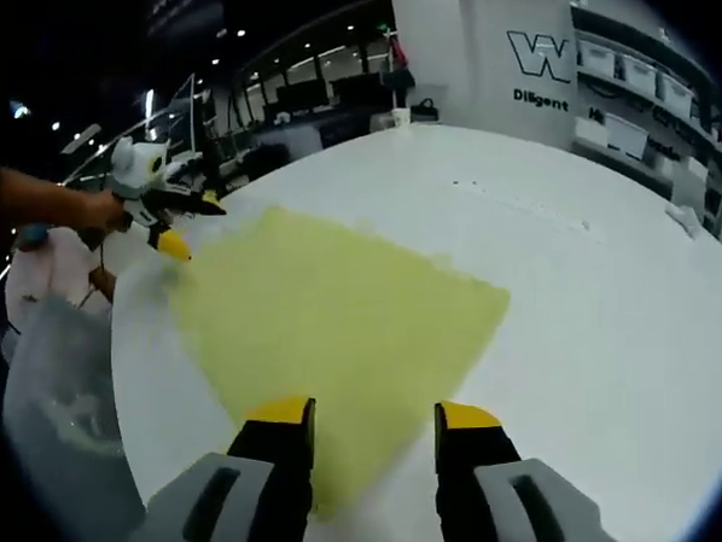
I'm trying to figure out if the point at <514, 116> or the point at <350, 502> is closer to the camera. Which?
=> The point at <350, 502>.
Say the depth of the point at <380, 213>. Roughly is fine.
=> ~0.3 m.
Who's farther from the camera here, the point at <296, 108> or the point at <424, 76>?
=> The point at <296, 108>.
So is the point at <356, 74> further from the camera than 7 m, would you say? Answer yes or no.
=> No.
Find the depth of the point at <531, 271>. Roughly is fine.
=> ~0.2 m.
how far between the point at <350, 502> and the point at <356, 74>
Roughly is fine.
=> ~4.1 m.
